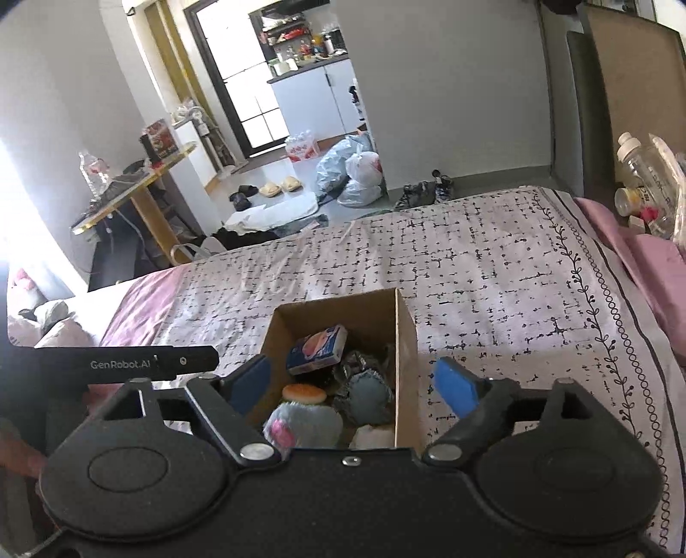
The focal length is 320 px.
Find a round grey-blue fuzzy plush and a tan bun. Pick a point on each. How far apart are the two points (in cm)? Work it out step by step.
Round grey-blue fuzzy plush: pixel (368, 395), depth: about 31.9 cm
Tan bun: pixel (305, 394), depth: about 33.4 cm
Offset in the image plane: about 6.9 cm
Depth offset = 33.4 - 31.9 = 1.5 cm
Distance = sqrt(offset in the image plane^2 + depth offset^2) = sqrt(6.9^2 + 1.5^2) = 7.1 cm
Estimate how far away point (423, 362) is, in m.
0.39
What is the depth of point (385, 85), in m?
1.25
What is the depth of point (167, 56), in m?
2.28
